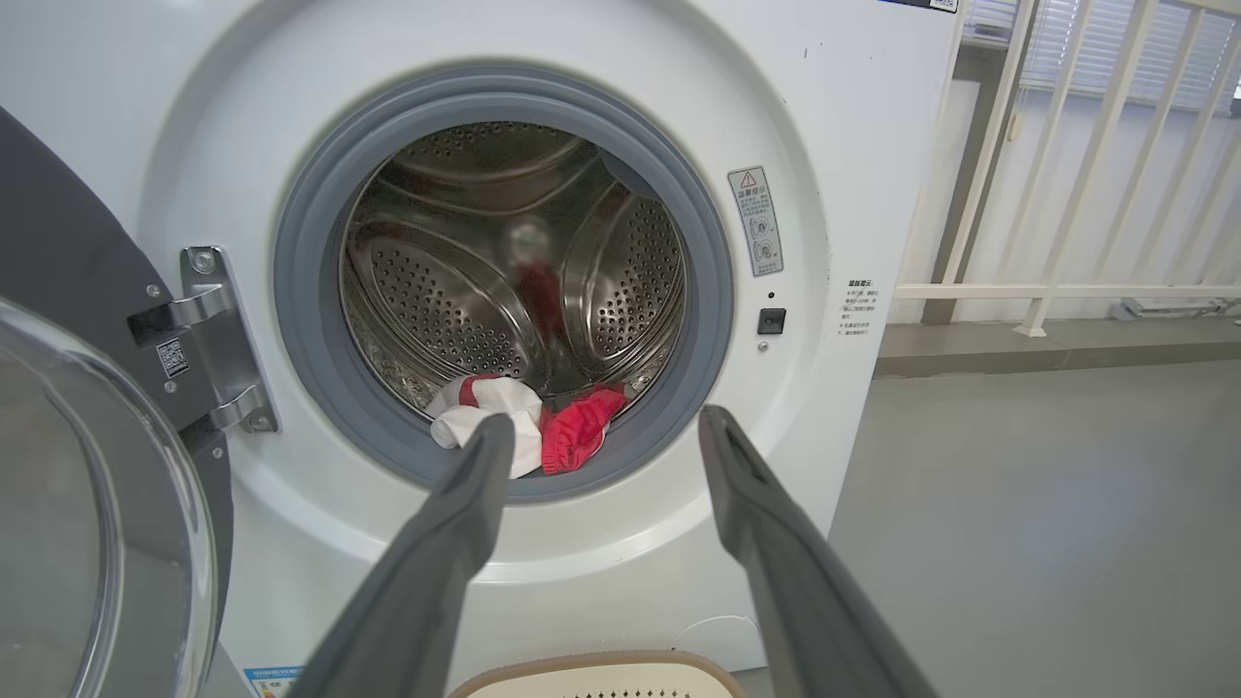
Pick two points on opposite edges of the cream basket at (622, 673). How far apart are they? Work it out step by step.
Real size ≈ 21.5 cm
Endpoints: (484, 673), (728, 673)
Size in the image = 728 - 484 = 244 px
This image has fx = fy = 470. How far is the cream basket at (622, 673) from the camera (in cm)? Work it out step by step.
Depth = focal length * real size / size in the image = 470 * 21.5 / 244 = 41.4 cm
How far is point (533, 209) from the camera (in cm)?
61.6
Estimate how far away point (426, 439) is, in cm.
39.2
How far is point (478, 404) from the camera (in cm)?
45.2
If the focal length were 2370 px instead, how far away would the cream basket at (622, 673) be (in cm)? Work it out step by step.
Depth = focal length * real size / size in the image = 2370 * 21.5 / 244 = 208.8 cm
